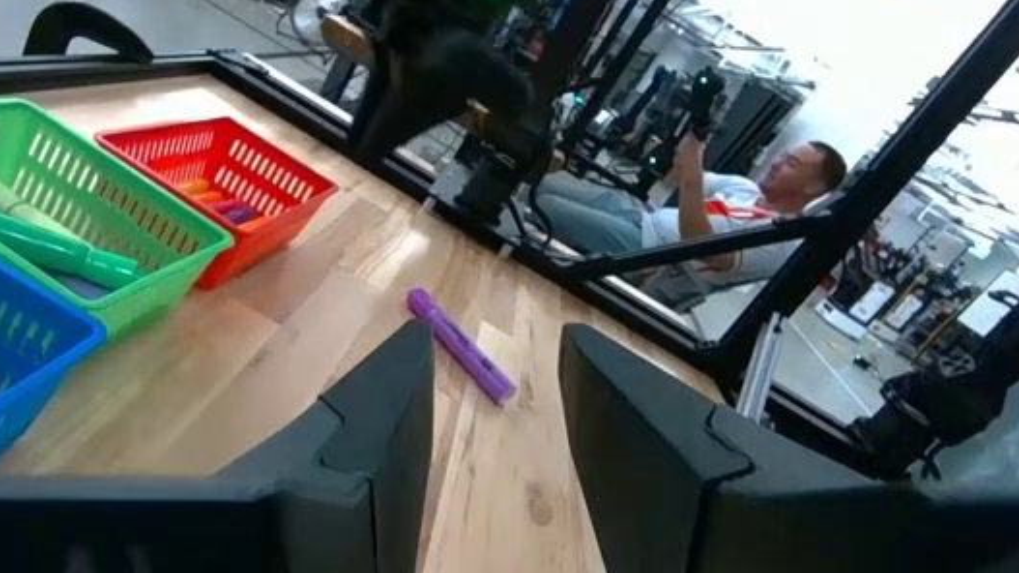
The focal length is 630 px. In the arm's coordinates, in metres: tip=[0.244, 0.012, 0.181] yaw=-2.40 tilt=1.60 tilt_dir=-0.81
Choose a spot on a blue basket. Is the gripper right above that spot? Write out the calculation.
Blue basket: at (18, 337)
Spot straight below the gripper: below the image
Error right in the image ~ -0.128 m
Error up in the image ~ 0.124 m
Image right, in the arm's axes = (cos(yaw), sin(yaw)) = (cos(-2.40), sin(-2.40)) = (-0.737, -0.675)
Image up, in the arm's axes = (-sin(yaw), cos(yaw)) = (0.675, -0.737)
Move = error right * image right + error up * image up = -0.128 * (-0.737, -0.675) + 0.124 * (0.675, -0.737) = (0.178, -0.005) m
Target = tip + move = (0.244, 0.012) + (0.178, -0.005) = (0.422, 0.007) m
Length of the move = sqrt(0.178**2 + (-0.005)**2) = 0.178 m
Lined up (within 0.02 m)? 0.178 >= 0.02, so no
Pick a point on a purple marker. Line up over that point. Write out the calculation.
Purple marker: at (492, 378)
Spot straight below the gripper: below the image
Error right in the image ~ 0.109 m
Error up in the image ~ 0.318 m
Image right, in the arm's axes = (cos(yaw), sin(yaw)) = (cos(-2.40), sin(-2.40)) = (-0.737, -0.675)
Image up, in the arm's axes = (-sin(yaw), cos(yaw)) = (0.675, -0.737)
Move = error right * image right + error up * image up = 0.109 * (-0.737, -0.675) + 0.318 * (0.675, -0.737) = (0.134, -0.308) m
Target = tip + move = (0.244, 0.012) + (0.134, -0.308) = (0.378, -0.296) m
Length of the move = sqrt(0.134**2 + (-0.308)**2) = 0.336 m
Lined up to begin with (within 0.02 m)? 0.336 >= 0.02, so no
